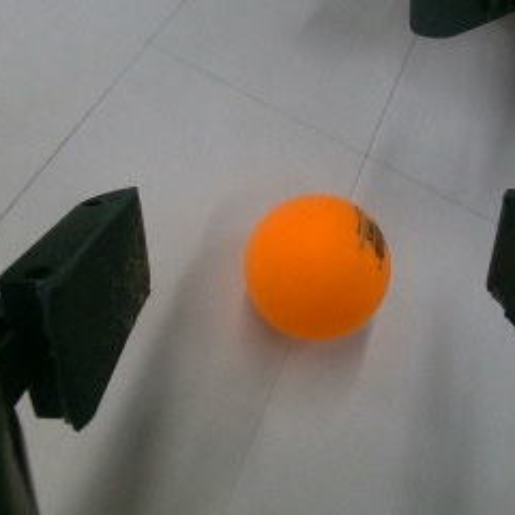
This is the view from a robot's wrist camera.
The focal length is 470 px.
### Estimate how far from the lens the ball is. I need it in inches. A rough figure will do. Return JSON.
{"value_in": 4}

